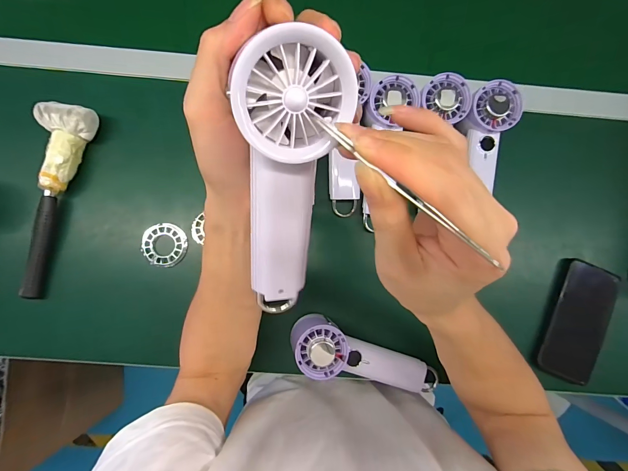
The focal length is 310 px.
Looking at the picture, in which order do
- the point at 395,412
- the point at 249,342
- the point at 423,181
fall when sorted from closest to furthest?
the point at 423,181 → the point at 249,342 → the point at 395,412

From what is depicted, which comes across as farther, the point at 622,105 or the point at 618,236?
the point at 622,105

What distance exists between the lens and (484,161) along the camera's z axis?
41.6 cm

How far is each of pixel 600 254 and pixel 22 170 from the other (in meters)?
0.830

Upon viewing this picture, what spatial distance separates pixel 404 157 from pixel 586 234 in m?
0.496

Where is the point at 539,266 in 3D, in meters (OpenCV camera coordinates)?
(0.329, 0.045, 0.458)

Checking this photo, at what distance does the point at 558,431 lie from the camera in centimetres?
29.6

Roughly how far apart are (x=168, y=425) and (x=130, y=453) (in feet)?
0.107

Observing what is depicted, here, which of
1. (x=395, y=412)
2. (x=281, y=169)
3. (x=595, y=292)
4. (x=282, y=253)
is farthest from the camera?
(x=595, y=292)

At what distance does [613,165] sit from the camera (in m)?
0.480

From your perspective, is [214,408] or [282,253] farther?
[214,408]

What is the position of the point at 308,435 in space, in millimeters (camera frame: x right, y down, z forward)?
(-5, 188, 296)

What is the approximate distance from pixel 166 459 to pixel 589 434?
1.898 m

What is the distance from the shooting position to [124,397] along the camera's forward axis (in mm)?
1025

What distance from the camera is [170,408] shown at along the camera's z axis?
0.281 metres

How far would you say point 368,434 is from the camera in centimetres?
31.8

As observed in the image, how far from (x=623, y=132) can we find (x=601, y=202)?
118mm

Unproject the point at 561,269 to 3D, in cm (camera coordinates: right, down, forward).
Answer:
(35.1, 4.9, 44.7)

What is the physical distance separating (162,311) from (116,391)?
80.9cm

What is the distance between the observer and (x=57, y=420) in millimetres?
797

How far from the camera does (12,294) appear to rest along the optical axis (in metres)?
0.418

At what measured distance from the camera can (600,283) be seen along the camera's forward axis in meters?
0.439
